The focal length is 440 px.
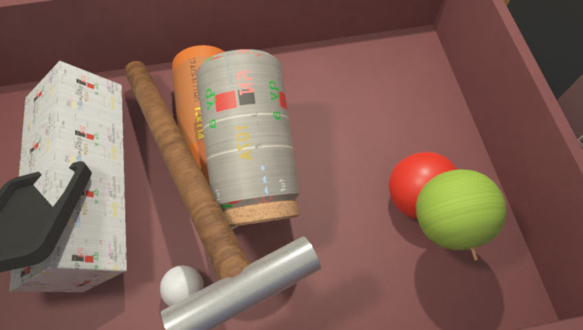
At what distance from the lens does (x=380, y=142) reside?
19.88 inches

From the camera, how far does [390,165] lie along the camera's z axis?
49.3 cm

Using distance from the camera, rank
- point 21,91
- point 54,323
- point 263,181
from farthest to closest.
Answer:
1. point 21,91
2. point 54,323
3. point 263,181

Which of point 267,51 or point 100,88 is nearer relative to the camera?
point 100,88

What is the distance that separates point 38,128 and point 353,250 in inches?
13.14

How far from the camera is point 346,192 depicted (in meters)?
0.478

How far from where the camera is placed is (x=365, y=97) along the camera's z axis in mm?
531

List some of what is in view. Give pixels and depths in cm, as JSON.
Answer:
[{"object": "tray", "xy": [33, 216], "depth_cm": 36.1}, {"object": "ball", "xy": [180, 284], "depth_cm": 39.6}, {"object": "box", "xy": [50, 146], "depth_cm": 39.6}, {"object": "jar", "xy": [248, 137], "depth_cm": 35.7}]

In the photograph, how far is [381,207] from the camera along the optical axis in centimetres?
47.1

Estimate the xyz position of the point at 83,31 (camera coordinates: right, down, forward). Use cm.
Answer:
(-22.8, -14.7, 48.1)

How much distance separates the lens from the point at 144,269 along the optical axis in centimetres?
44.1

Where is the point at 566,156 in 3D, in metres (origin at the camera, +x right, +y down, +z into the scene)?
(0.235, -0.007, 0.376)

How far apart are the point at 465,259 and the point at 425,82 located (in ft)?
0.723

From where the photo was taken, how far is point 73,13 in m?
0.458

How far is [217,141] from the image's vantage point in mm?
365

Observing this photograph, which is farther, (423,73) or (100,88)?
(423,73)

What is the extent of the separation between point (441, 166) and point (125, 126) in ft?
1.155

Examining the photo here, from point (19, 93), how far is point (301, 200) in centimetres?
36.6
